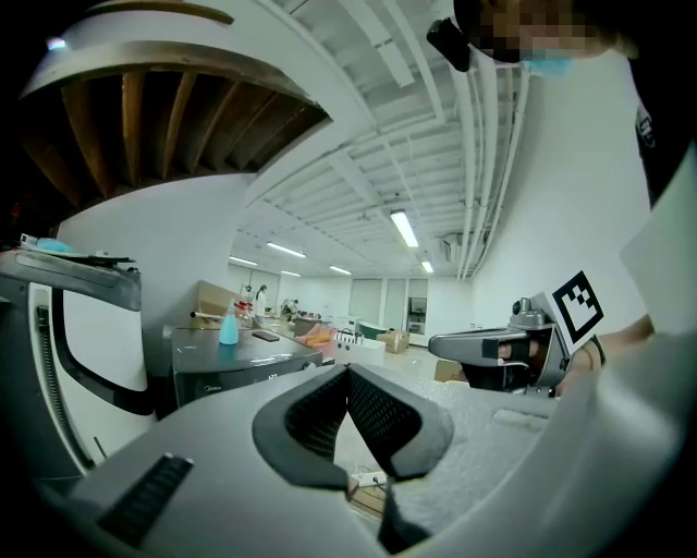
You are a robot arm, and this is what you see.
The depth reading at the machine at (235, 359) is 0.48 m.
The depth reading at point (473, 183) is 1.18 m.
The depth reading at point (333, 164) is 1.45 m.
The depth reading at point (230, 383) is 0.38 m.
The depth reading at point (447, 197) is 1.95 m.
